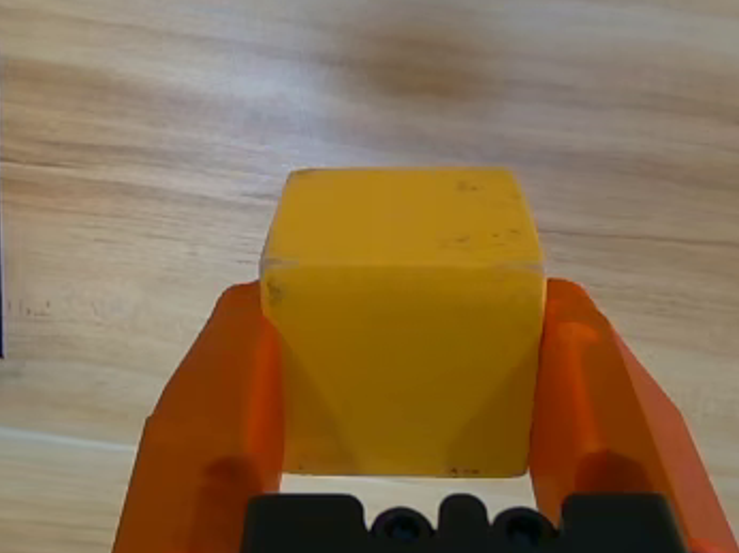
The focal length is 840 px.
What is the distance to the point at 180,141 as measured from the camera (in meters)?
0.24

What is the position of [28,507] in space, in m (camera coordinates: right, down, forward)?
(-0.121, 0.082, 0.297)

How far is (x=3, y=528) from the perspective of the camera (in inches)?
11.86

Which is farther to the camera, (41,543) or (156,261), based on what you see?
(41,543)

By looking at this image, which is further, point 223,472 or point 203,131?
point 203,131

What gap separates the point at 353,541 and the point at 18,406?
23.4 cm

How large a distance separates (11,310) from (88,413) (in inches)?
1.68

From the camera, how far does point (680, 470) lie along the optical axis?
9.9 centimetres

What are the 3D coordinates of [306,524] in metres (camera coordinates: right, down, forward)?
(-0.006, 0.023, 0.079)

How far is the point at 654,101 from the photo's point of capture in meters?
0.23

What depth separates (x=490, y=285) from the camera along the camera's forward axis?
0.398 feet

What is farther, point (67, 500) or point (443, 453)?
point (67, 500)

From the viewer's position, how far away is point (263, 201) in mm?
247

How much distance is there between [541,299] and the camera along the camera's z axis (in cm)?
12.2

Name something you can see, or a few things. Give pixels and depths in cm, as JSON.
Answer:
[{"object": "yellow cube", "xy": [402, 317], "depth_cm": 12.4}]

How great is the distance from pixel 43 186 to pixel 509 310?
17.3cm

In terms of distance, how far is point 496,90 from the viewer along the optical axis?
231 millimetres

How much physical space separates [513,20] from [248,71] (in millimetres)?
73
